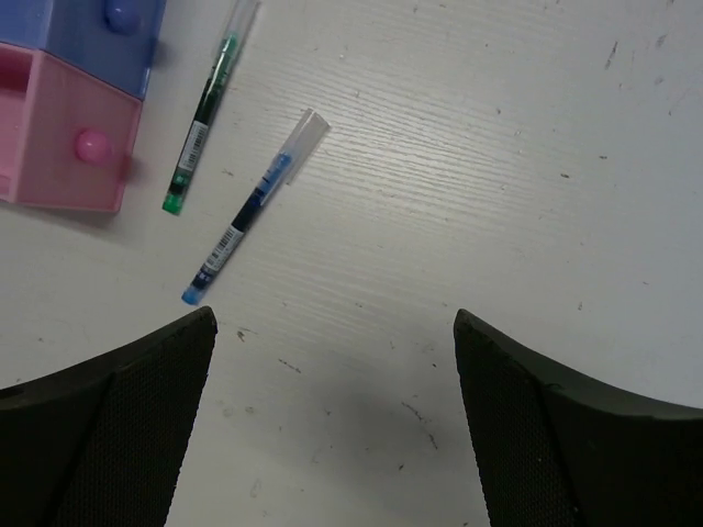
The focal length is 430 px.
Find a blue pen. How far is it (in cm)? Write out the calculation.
Location: (313, 126)
Edges: (193, 304), (319, 117)
Size in pixels = √((319 - 193)² + (304 - 117)²) = 225 px
Actual size ≈ 14.0 cm
Depth = focal length · actual size / size in pixels = 430 · 14.0 / 225 = 26.8 cm
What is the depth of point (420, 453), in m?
0.260
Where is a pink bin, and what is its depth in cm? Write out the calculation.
Location: (67, 123)
Edges: (57, 206), (71, 65)
Size in pixels = √((71 - 57)² + (206 - 65)²) = 142 px
Actual size ≈ 7.4 cm
Depth = focal length · actual size / size in pixels = 430 · 7.4 / 142 = 22.4 cm
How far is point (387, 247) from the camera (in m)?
0.256
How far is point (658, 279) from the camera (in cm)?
23.4
